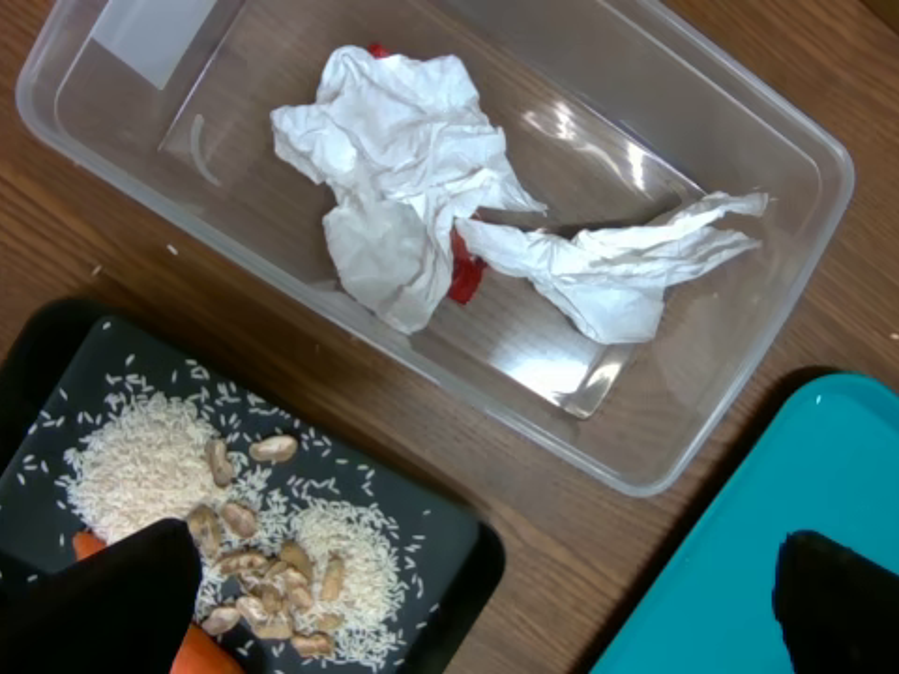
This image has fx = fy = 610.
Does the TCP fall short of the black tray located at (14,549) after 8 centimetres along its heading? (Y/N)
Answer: Y
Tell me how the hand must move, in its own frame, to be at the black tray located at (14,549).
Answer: left 26.2 centimetres, down 17.7 centimetres, forward 17.4 centimetres
